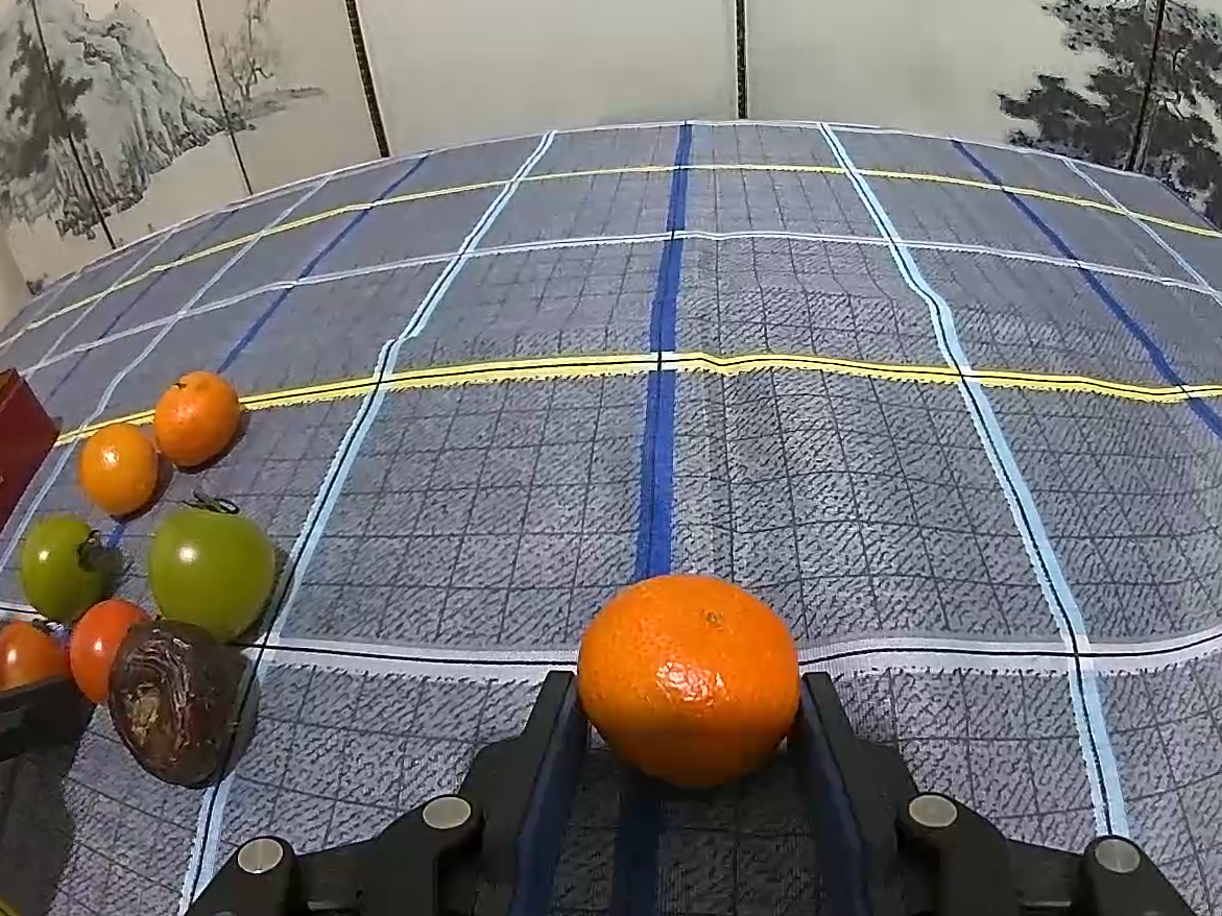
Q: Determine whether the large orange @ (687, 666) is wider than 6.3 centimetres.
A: No
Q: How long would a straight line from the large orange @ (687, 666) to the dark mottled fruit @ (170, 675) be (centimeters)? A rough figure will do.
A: ~12 centimetres
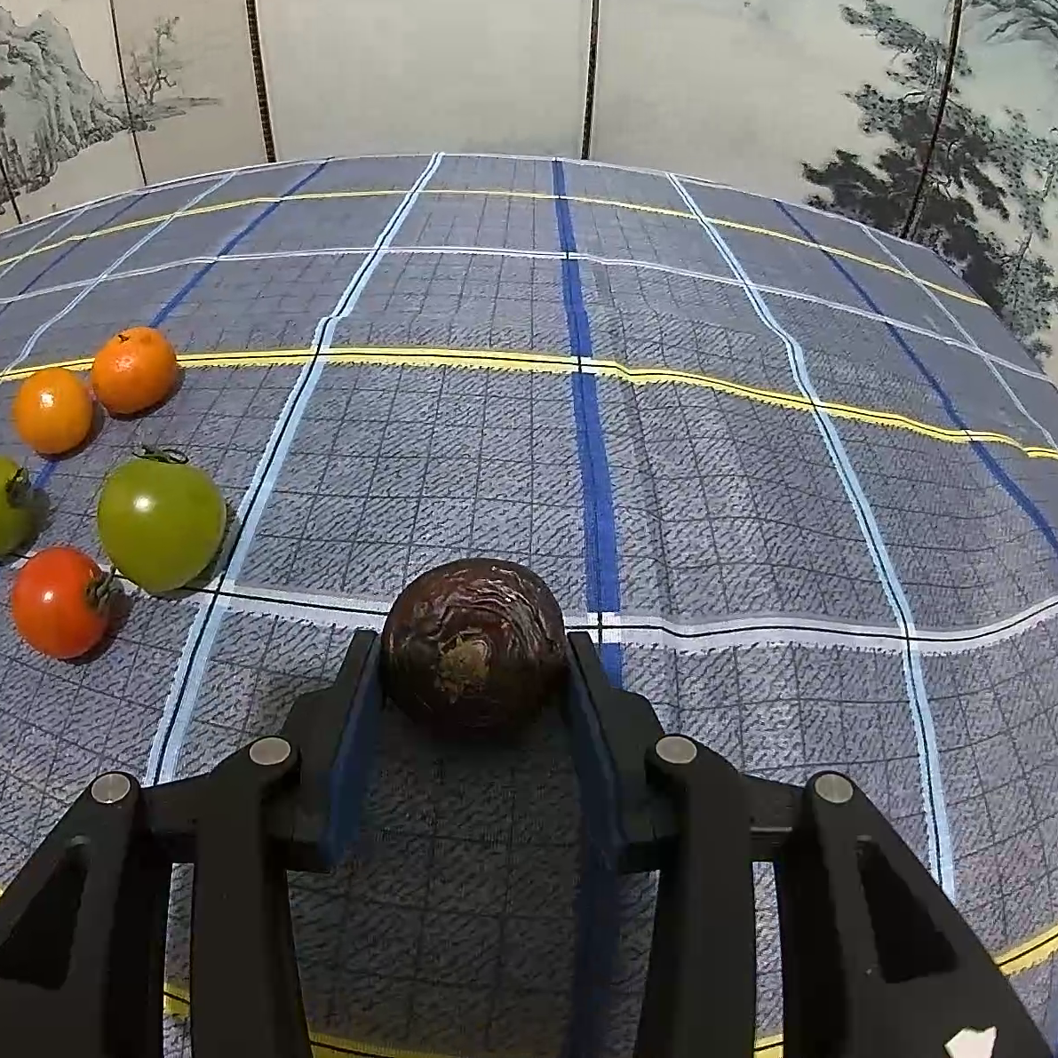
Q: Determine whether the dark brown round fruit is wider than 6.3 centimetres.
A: No
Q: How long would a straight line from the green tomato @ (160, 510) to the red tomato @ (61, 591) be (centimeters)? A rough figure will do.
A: ~4 centimetres
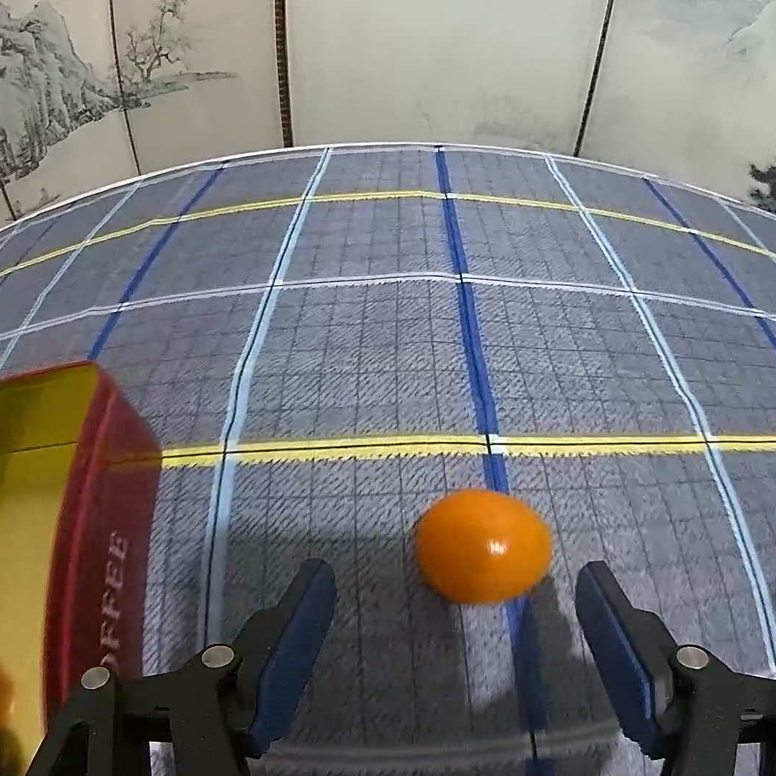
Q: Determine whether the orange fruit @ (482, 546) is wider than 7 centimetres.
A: No
